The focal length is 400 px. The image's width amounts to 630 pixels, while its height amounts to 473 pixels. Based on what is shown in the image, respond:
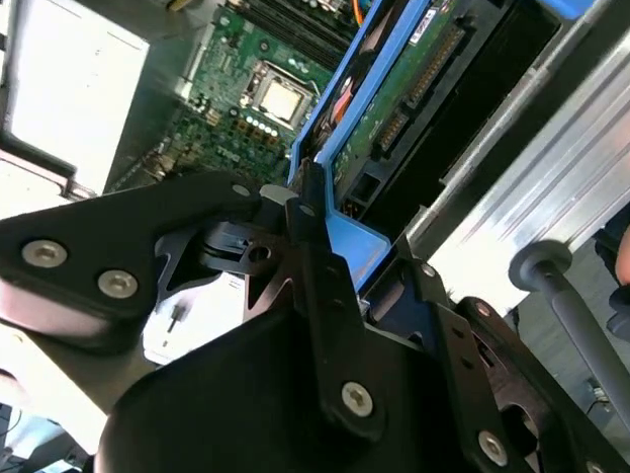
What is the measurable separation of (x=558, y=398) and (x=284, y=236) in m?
0.08

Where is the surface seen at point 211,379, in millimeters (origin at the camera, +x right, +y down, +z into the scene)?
(-16, 23, 64)

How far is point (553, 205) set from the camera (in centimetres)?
49.2

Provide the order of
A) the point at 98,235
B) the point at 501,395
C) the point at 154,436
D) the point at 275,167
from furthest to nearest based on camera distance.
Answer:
the point at 275,167 → the point at 501,395 → the point at 98,235 → the point at 154,436

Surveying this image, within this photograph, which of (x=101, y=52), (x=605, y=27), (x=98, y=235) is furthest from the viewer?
(x=101, y=52)

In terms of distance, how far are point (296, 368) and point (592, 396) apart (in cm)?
232.9

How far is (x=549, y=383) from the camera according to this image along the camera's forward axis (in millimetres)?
100

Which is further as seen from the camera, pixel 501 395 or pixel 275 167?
pixel 275 167

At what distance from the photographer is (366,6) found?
0.34 meters

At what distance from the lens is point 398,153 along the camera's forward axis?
129 mm

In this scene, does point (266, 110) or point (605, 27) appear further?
point (266, 110)

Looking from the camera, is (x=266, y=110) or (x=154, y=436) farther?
(x=266, y=110)

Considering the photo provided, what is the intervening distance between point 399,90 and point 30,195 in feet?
1.02

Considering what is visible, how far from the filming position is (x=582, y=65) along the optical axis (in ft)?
0.81

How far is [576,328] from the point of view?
18.36 inches

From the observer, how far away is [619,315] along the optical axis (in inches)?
26.95

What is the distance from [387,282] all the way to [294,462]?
3.10 inches

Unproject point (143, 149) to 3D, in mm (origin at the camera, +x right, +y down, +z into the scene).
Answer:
(-166, -84, 385)

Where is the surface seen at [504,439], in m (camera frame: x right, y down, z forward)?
(0.034, 0.037, 0.072)

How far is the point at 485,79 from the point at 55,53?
0.928 ft

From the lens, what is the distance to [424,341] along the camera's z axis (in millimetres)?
97

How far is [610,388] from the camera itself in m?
0.45

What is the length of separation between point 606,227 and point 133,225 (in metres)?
0.90
